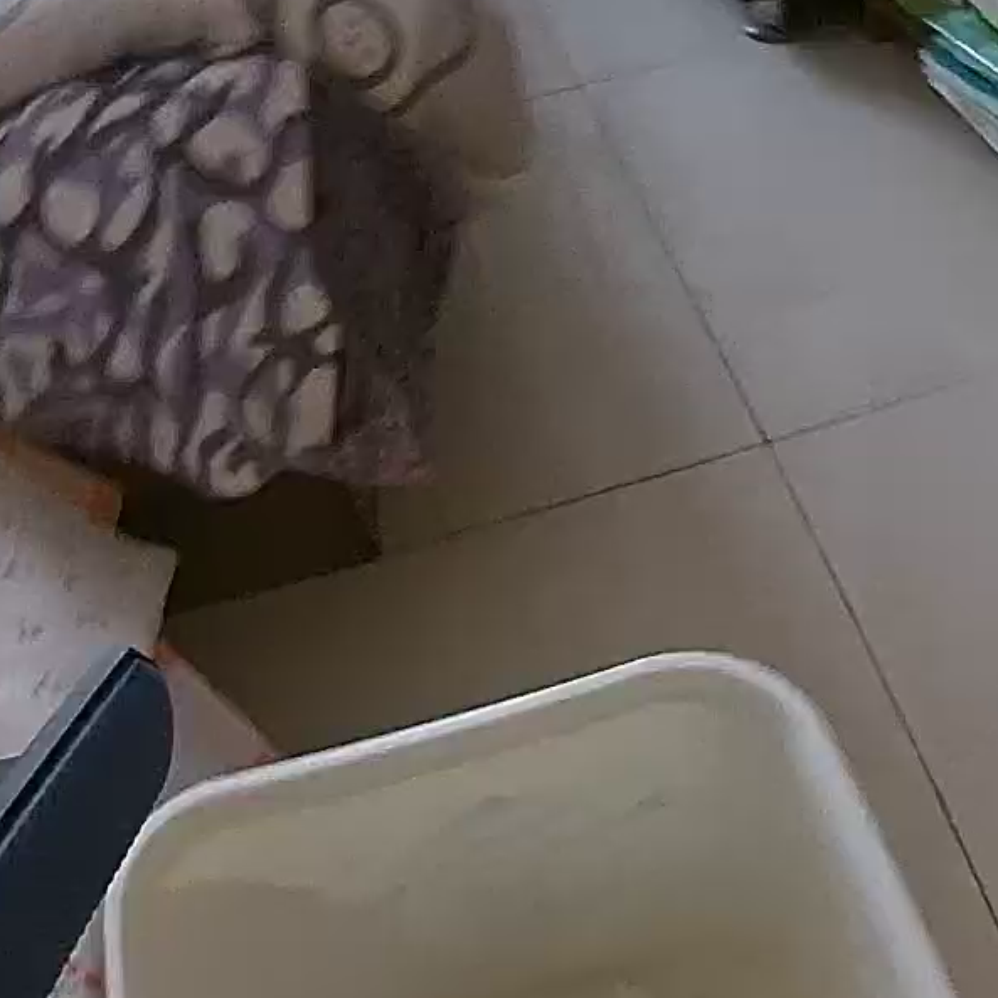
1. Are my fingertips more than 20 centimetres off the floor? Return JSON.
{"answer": true}
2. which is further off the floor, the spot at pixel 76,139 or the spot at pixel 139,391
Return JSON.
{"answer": "spot at pixel 76,139"}
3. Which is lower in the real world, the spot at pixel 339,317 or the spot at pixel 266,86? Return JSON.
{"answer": "spot at pixel 339,317"}
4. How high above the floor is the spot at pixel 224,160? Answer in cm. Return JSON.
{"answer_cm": 31.5}
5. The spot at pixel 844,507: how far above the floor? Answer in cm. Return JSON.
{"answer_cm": 0.0}
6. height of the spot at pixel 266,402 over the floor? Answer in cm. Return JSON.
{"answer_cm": 22.2}
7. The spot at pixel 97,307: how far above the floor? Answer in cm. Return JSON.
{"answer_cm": 28.3}
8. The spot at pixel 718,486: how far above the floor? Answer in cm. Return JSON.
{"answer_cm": 0.0}
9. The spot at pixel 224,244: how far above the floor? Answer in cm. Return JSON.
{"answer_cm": 28.9}
